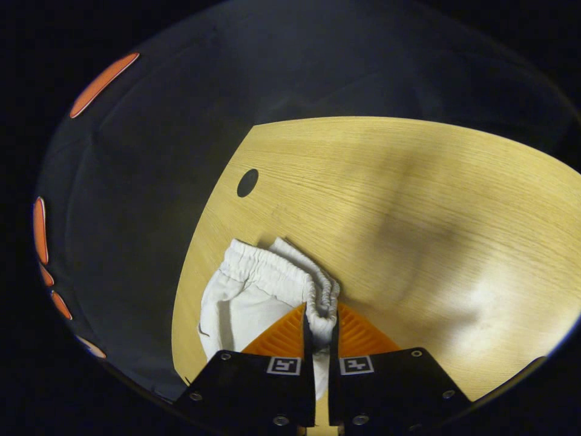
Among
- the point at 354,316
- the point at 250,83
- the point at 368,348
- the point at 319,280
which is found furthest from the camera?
the point at 250,83

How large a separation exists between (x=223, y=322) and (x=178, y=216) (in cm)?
34.8

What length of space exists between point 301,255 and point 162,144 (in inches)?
15.99

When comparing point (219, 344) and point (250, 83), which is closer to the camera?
point (219, 344)

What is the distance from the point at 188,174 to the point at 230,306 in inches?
14.28

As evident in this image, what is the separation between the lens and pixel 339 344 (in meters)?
0.077

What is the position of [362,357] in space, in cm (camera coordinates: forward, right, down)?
(6.1, 2.9, 7.1)

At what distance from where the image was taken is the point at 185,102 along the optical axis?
0.308 metres

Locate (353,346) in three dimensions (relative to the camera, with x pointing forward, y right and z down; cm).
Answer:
(7.4, 2.9, 7.4)

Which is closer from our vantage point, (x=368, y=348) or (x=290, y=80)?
(x=368, y=348)

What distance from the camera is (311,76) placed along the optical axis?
0.381 meters

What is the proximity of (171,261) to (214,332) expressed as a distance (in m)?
0.354

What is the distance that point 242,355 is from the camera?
2.57 inches

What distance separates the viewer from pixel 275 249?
0.194 metres

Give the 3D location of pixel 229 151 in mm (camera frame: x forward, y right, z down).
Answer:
(437, -154, -183)

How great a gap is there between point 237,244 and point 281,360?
0.468ft

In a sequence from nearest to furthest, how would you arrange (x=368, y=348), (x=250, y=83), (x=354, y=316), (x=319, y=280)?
(x=368, y=348)
(x=354, y=316)
(x=319, y=280)
(x=250, y=83)

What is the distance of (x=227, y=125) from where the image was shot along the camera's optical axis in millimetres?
403

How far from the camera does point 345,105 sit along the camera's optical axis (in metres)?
0.469

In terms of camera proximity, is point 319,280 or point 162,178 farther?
point 162,178

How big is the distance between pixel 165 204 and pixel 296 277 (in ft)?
1.299

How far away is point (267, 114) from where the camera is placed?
1.429 ft

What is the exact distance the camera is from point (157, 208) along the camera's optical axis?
1.251 feet
